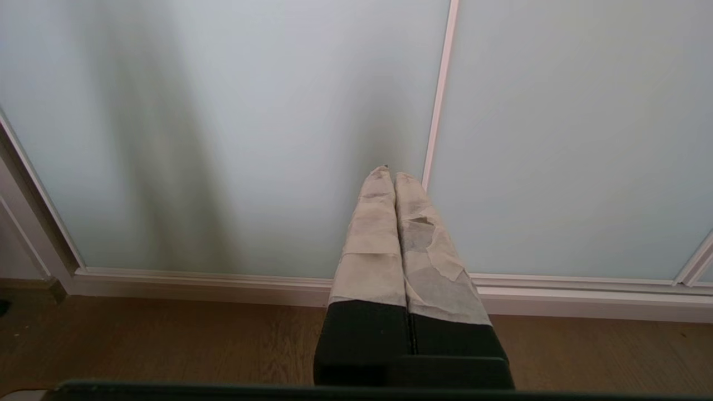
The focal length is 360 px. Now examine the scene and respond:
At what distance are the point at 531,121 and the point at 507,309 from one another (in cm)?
48.9

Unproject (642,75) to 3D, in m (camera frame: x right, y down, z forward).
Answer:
(0.473, -0.213, 0.589)

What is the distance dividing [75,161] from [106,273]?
0.329 m

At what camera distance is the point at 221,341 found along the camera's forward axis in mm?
839

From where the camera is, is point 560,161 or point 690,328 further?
point 690,328

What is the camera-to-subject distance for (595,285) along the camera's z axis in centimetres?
87.2

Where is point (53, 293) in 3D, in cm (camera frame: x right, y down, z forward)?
(-77.2, 22.9, 90.1)

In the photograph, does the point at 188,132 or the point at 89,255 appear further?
the point at 89,255

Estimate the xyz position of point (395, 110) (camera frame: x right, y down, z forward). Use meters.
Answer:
(0.066, -0.166, 0.641)

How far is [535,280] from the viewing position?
871 mm

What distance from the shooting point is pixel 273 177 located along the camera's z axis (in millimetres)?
731

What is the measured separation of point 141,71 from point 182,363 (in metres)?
0.612

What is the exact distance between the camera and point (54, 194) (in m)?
0.777

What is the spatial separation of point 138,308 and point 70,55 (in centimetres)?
60.1

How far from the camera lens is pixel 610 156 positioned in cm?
67.7

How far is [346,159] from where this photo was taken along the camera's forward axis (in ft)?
2.301

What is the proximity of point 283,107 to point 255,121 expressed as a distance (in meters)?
0.063

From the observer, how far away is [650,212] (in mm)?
751

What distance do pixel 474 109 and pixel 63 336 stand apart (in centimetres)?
103.4

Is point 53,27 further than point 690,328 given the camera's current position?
No

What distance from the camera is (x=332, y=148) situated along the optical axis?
689mm
